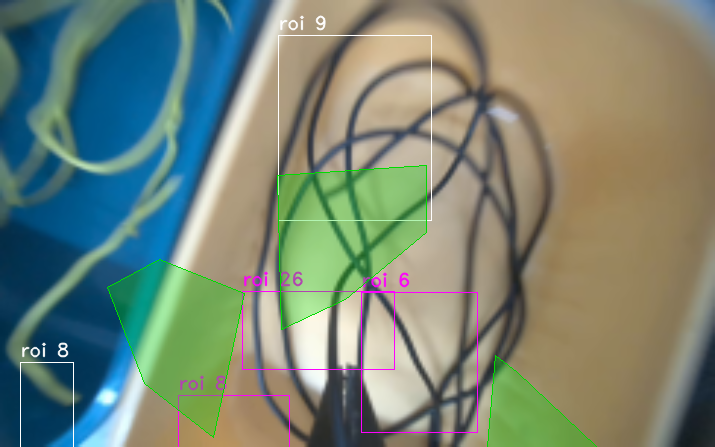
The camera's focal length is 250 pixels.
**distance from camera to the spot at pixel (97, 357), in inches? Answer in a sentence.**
The distance from the camera to the spot at pixel (97, 357) comes out to 5.7 in.

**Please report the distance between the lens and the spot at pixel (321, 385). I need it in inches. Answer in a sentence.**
From the viewpoint of this photo, the spot at pixel (321, 385) is 5.5 in away.

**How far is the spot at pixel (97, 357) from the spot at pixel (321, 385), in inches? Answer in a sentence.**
As the crow flies, the spot at pixel (97, 357) to the spot at pixel (321, 385) is 5.2 in.

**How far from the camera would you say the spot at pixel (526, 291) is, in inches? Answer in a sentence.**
The distance between the lens and the spot at pixel (526, 291) is 5.5 in.

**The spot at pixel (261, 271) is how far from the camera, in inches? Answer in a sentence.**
From the lens, the spot at pixel (261, 271) is about 5.4 in away.

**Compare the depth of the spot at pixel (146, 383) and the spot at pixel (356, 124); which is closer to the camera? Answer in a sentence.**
Between the spot at pixel (356, 124) and the spot at pixel (146, 383), the nearer to the camera turns out to be the spot at pixel (146, 383).

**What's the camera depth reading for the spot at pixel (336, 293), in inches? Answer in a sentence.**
In this image, the depth of the spot at pixel (336, 293) is roughly 5.5 in.

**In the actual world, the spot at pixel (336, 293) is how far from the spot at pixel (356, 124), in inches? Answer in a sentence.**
A string stretched from the spot at pixel (336, 293) to the spot at pixel (356, 124) would measure 3.4 in.

